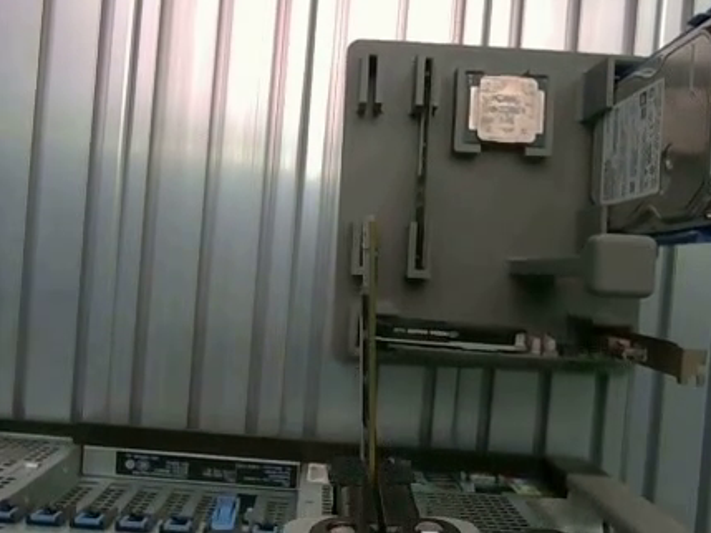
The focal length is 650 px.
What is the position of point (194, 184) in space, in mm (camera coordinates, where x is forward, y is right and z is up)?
(443, -109, 56)

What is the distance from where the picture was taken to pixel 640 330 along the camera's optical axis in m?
0.456

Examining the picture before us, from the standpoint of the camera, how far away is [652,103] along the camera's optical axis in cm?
36.4

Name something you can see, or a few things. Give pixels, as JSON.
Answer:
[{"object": "ram", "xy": [368, 373]}]

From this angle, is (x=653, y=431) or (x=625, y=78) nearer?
(x=625, y=78)

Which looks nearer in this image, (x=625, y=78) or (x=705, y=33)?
(x=705, y=33)

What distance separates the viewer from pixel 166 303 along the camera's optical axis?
0.440 metres

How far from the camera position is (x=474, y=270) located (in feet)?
1.446

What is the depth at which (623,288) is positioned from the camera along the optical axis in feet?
1.006

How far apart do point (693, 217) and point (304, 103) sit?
252 mm

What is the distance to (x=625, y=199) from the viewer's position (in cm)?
38.8

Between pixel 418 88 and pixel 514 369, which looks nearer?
pixel 418 88

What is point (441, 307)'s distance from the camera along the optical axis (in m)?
0.438

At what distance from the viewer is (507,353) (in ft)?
1.204

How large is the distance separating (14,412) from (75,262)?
11.1cm

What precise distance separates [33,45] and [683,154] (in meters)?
0.410

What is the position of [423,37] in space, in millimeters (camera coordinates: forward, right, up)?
(452, 47, 157)

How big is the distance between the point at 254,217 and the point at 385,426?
0.168 metres
